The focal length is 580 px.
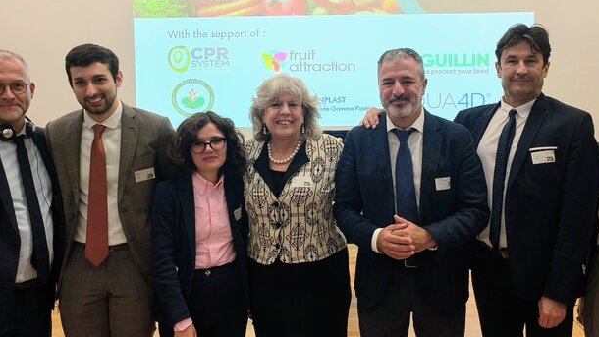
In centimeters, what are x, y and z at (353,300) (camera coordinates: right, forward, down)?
(39, 413, 93)

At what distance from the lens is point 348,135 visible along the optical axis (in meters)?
2.24

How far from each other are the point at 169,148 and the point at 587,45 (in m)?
4.73

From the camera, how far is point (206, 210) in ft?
7.11

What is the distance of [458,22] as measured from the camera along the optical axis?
17.6ft

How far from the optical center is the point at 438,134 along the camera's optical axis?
211 centimetres

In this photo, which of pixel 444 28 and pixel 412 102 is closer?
pixel 412 102

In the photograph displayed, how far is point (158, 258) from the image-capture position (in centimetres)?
213

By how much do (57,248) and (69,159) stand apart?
0.34m

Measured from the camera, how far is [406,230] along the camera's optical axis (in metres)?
2.01

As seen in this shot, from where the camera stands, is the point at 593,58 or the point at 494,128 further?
the point at 593,58

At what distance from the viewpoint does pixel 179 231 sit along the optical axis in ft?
7.06

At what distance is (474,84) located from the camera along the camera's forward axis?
537 centimetres

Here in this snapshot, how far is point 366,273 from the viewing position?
2172 mm

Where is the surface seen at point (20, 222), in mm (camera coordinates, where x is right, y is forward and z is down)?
(-1013, 2128, 194)

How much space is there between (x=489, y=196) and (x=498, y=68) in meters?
0.50

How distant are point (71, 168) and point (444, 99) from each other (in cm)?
395

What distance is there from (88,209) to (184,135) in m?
0.46

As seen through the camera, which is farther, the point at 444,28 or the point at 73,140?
the point at 444,28

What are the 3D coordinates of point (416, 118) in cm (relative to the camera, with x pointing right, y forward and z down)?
(44, 213, -19)

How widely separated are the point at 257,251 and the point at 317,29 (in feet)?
11.8
